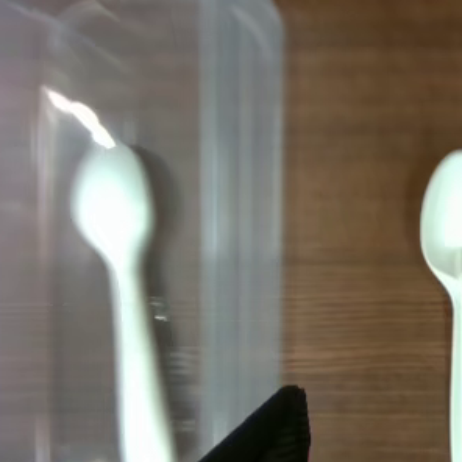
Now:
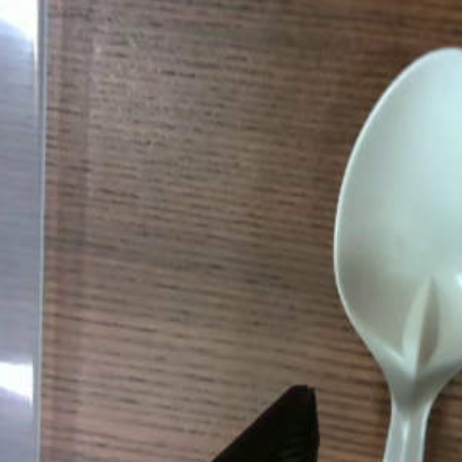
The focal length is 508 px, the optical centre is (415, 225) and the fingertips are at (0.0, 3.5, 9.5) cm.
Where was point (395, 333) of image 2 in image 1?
[452, 271]
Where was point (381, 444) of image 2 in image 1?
[450, 330]
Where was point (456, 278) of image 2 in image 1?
out of view
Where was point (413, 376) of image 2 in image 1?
out of view
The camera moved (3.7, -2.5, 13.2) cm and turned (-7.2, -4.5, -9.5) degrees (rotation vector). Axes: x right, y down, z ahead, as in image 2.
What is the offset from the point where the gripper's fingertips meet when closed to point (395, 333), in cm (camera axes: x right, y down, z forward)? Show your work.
Same point in image 1: (452, 271)
Lens distortion: small
Corrected for the turn = (452, 271) rotated by (7.2, 4.5, 9.5) degrees = (489, 216)
Parallax in y = 216 − 333 = -117 px
Pixels from centre = 216 − 225 = -9 px
Depth = (focal length × move down − pixels from centre × move ahead) / parallax = (508 × (-2.5) − (-9) × 13.2) / (-117) = (-1270 − (-118.8)) / (-117) = -1151.2 / (-117) = 9.8 cm
Right of the camera = (x − centre x) × depth / focal length = (395 − 415) × 9.8 / 508 = -0.4 cm
Down from the camera = (y − centre y) × depth / focal length = (333 − 225) × 9.8 / 508 = 2.1 cm
Offset = (right, down, depth) − fingertips = (-0.4, 2.1, 9.8) − (0.0, 3.5, 9.5) = (-0.4, -1.4, 0.3) cm
Would the fingertips close on that exact spot? maybe
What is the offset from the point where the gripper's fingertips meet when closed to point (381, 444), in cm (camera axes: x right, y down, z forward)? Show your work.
Same point in image 1: (450, 330)
Lens distortion: small
Corrected for the turn = (450, 330) rotated by (7.2, 4.5, 9.5) degrees = (477, 273)
Parallax in y = 273 − 444 = -171 px
Pixels from centre = 273 − 225 = 48 px
Depth = (focal length × move down − pixels from centre × move ahead) / parallax = (508 × (-2.5) − 48 × 13.2) / (-171) = (-1270 − 633.6) / (-171) = -1903.6 / (-171) = 11.1 cm
Right of the camera = (x − centre x) × depth / focal length = (381 − 415) × 11.1 / 508 = -0.7 cm
Down from the camera = (y − centre y) × depth / focal length = (444 − 225) × 11.1 / 508 = 4.8 cm
Offset = (right, down, depth) − fingertips = (-0.7, 4.8, 11.1) − (0.0, 3.5, 9.5) = (-0.7, 1.3, 1.6) cm
Would the fingertips close on that exact spot? no
